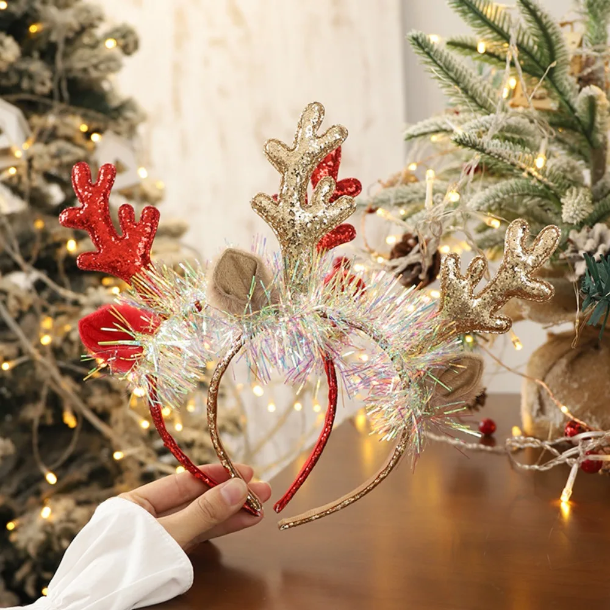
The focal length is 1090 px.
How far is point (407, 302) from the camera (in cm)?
66.0
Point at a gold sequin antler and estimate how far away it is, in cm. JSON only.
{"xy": [292, 195], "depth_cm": 65.8}
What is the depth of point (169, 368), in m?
0.66
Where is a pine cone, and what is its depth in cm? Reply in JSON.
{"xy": [417, 265], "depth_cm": 90.5}
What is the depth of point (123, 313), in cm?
68.4
